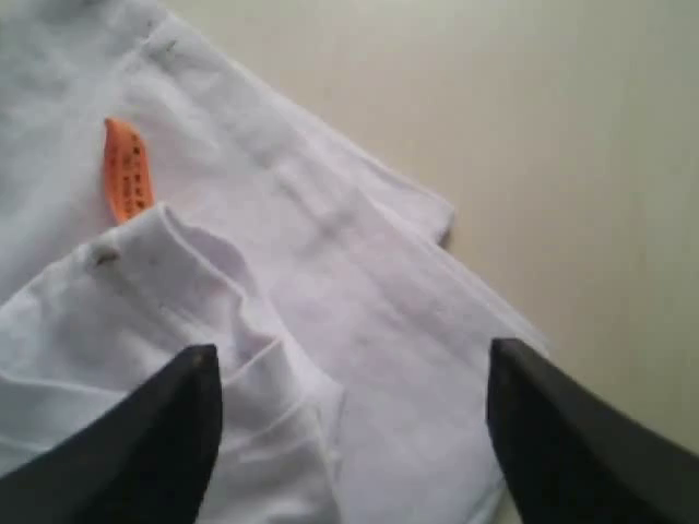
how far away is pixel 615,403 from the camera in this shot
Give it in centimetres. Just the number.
18
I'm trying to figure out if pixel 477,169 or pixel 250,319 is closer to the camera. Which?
pixel 250,319
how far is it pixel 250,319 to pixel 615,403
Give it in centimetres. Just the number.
13
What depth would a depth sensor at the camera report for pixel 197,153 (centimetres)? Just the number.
20
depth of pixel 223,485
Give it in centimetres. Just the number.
16
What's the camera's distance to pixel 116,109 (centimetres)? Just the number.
20
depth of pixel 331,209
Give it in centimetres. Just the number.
19
